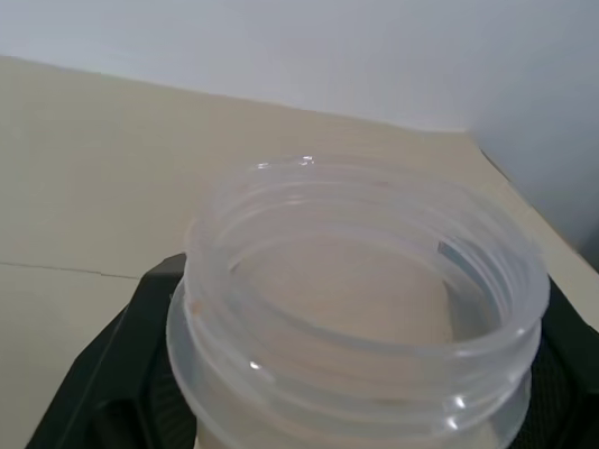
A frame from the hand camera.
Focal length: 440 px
### Work out how far the spot at pixel column 160, row 323 is from the camera's viewpoint. Answer in millimeters. No need to be exact. Write numbers in words.
sixty-five millimetres

### How much further from the lens than the spot at pixel column 531, row 377 is the spot at pixel column 45, row 264 (millimeters)? No need to be exact. Write numbers in words.
one hundred ninety-eight millimetres

### Distance, the spot at pixel column 597, row 339 to the spot at pixel column 531, row 377 (millimeters)? No need to be exact. Write numbers in words.
eleven millimetres

### Estimate the camera's range to the spot at pixel column 597, row 339. Answer in millimeters. No need to be exact. Write numbers in words.
sixty-five millimetres

### Is the spot at pixel column 150, row 290 less than 90 millimetres from the camera?
yes

### Based on this photo, what's the distance between the spot at pixel column 45, row 264 and the spot at pixel column 172, row 364 (millimeters)? No need to be exact. Write numbers in words.
two hundred forty-two millimetres

### Give the depth of the spot at pixel column 75, row 366 relative to the camera. Answer in millimeters. No need to be exact. Write numbers in words.
fifty-nine millimetres

### How much distance separates the camera from the spot at pixel column 172, row 364 (millimeters)? No need to be exact. Write numbers in words.
sixty-two millimetres

